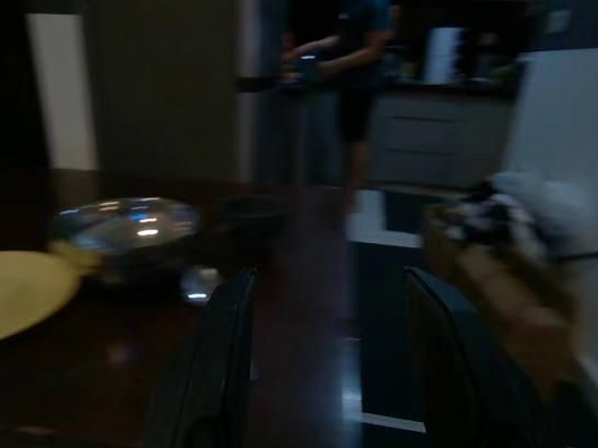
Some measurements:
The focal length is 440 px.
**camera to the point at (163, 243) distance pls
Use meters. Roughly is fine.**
About 0.45 meters.

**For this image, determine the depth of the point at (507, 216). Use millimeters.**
About 1449 millimeters.

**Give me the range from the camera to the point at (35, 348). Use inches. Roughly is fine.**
About 15 inches.

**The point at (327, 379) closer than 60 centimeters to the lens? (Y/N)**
Y.

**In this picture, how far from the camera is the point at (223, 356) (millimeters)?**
About 73 millimeters.

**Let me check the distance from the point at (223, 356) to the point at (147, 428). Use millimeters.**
About 16 millimeters.

